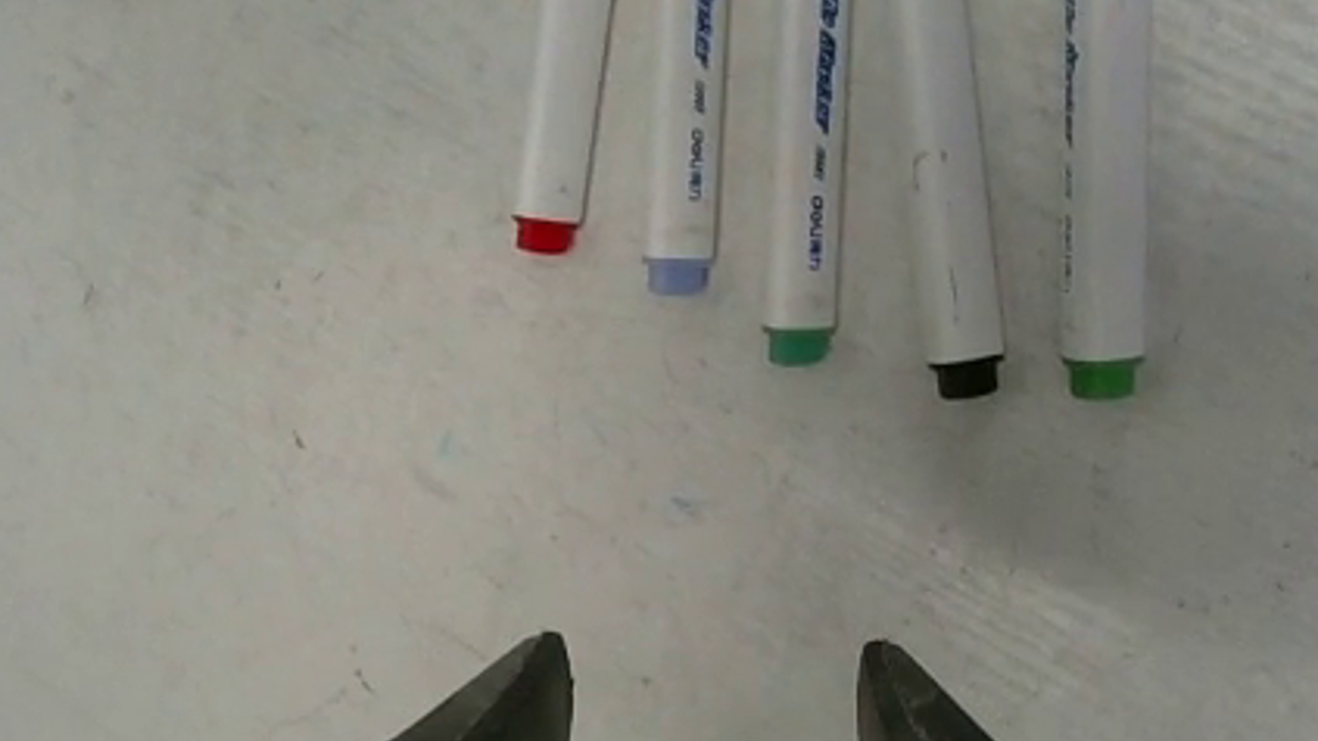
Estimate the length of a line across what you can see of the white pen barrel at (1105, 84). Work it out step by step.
Real span ~ 1.2 cm
Edges: (1067, 84), (1148, 85)
Span in the image = sqrt((1148 - 1067)**2 + (85 - 84)**2) = 81 px
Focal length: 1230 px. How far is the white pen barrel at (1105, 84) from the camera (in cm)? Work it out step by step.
Depth = focal length * real span / span in the image = 1230 * 1.2 / 81 = 18.2 cm
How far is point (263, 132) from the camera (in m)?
0.257
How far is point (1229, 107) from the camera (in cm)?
18.7
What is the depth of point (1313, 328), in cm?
19.0
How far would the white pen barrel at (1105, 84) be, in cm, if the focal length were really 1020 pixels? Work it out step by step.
Depth = focal length * real span / span in the image = 1020 * 1.2 / 81 = 15.1 cm
